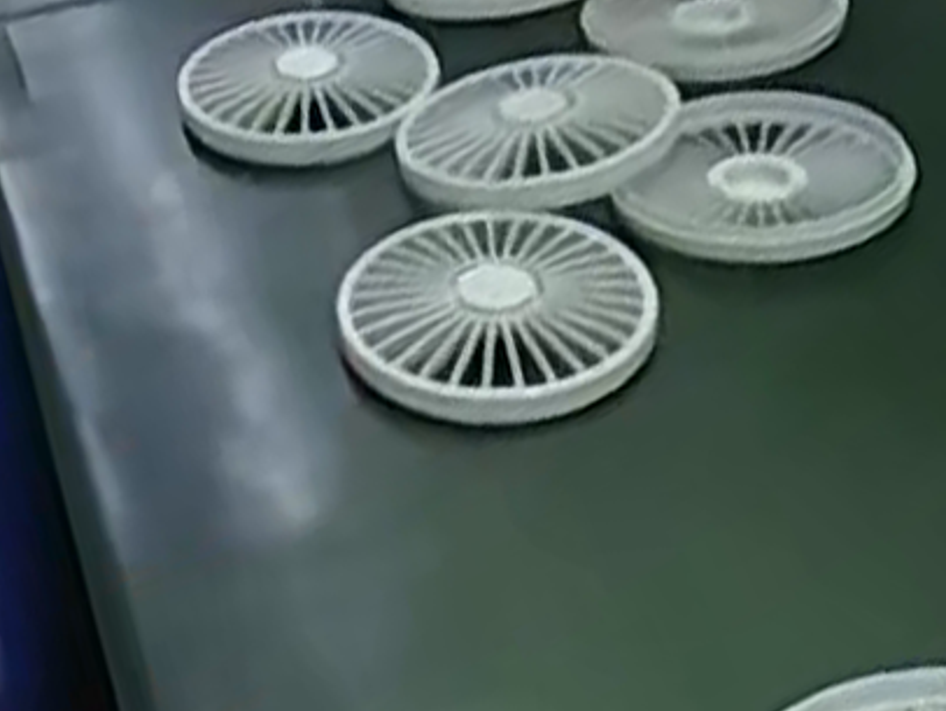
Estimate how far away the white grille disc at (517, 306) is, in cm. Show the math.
Edges: (335, 319), (659, 319)
Real size: about 9.2 cm
Apparent size = 659 - 335 = 324 px
Focal length: about 1800 px
Distance = focal length * real size / apparent size = 1800 * 9.2 / 324 = 51.1 cm
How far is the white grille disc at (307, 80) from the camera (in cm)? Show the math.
Edges: (176, 85), (438, 85)
Real size: about 9.1 cm
Apparent size = 438 - 176 = 262 px
Distance = focal length * real size / apparent size = 1800 * 9.1 / 262 = 62.5 cm
